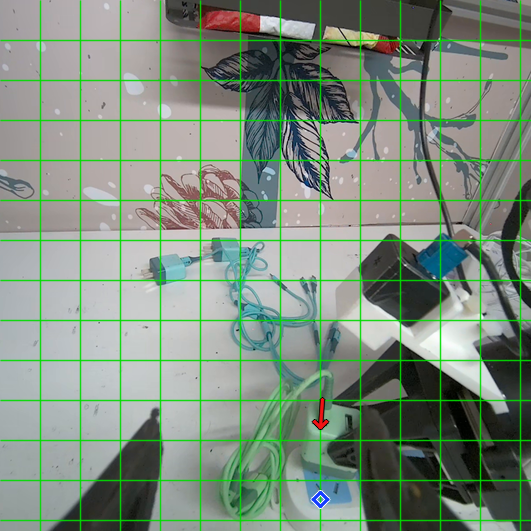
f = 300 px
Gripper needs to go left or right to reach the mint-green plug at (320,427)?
For the mint-green plug at (320,427), it's right.
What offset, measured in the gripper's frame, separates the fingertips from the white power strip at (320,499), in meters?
Shift 0.050 m right, 0.166 m down and 0.064 m forward.
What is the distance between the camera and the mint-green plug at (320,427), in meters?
About 0.205 m from the camera.
